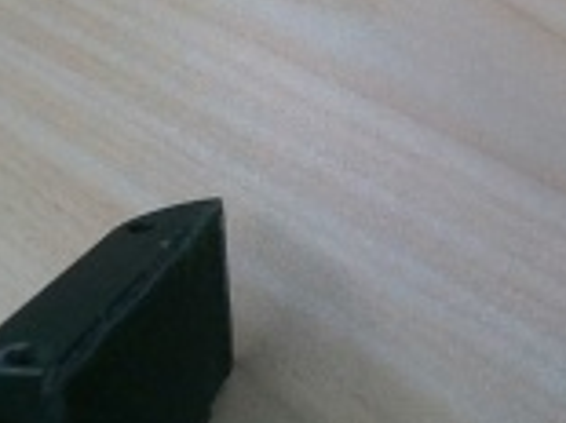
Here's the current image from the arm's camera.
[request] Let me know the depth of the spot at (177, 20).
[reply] Roughly 13.7 cm.
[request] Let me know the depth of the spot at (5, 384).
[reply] Roughly 6.3 cm.
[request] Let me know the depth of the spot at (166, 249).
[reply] Roughly 8.0 cm.
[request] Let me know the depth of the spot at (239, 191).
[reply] Roughly 11.9 cm.
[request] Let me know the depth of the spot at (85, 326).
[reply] Roughly 6.8 cm.
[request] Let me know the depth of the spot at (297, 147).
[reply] Roughly 12.1 cm.
